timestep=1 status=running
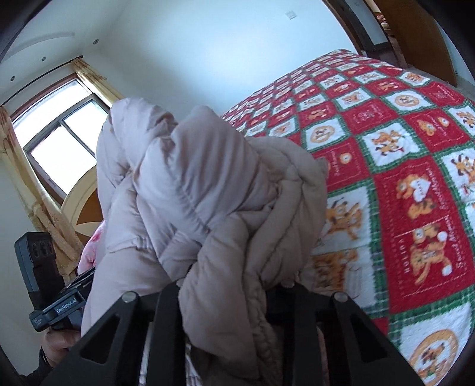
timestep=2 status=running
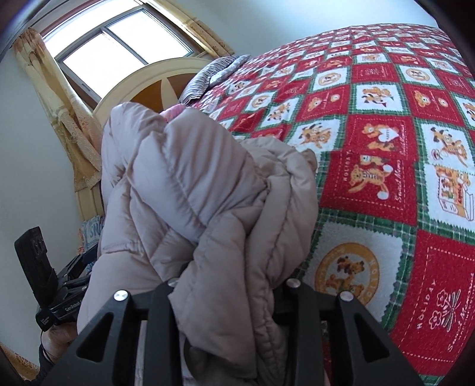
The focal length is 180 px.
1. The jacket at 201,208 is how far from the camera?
approximately 0.3 ft
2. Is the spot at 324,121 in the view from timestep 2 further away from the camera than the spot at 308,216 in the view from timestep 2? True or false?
true
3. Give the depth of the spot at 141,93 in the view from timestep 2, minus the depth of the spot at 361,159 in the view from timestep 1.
2.9 ft
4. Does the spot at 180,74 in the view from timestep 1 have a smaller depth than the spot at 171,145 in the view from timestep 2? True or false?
false
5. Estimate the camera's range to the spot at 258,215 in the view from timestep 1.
approximately 0.3 ft
